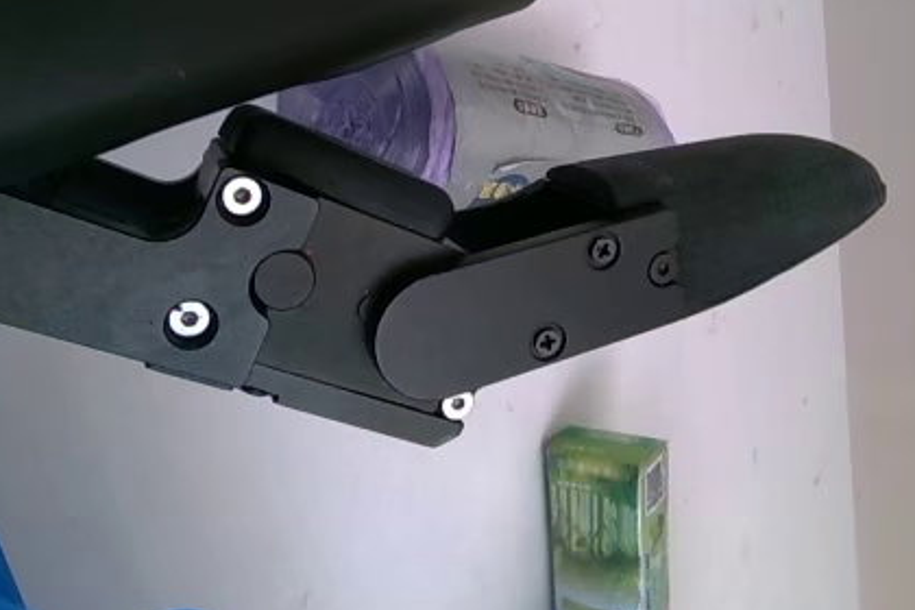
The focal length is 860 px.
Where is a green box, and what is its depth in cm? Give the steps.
Location: (608, 574)
Edges: (551, 575), (666, 574)
Apparent size = √((666 − 551)² + (575 − 574)²) = 115 px
Actual size ≈ 3.6 cm
Depth = focal length × actual size ÷ apparent size = 860 × 3.6 ÷ 115 = 26.9 cm
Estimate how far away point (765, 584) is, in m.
0.404
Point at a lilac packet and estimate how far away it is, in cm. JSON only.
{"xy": [526, 105], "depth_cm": 19.0}
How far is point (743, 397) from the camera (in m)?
0.380
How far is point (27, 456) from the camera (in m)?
0.152
